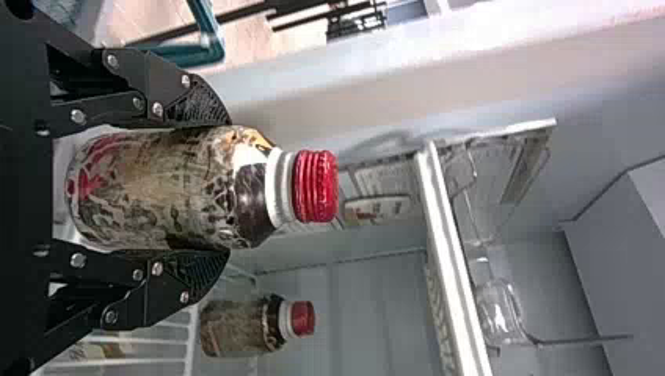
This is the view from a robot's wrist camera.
What depth does the camera see pixel (x=486, y=115) at?
~24.3 centimetres
Is pixel (x=433, y=331) nearer to the point the photo was taken from than pixel (x=549, y=196)? Return a boolean.
False
please estimate depth for pixel (x=604, y=348)
~41.4 centimetres
How far off is pixel (x=107, y=88) from pixel (x=549, y=196)?
~40.9 centimetres
Find the distance between pixel (x=592, y=152) and the camera.
~29.7 centimetres
If I'm looking through this camera, how far away is pixel (x=571, y=332)?
~44.8 centimetres
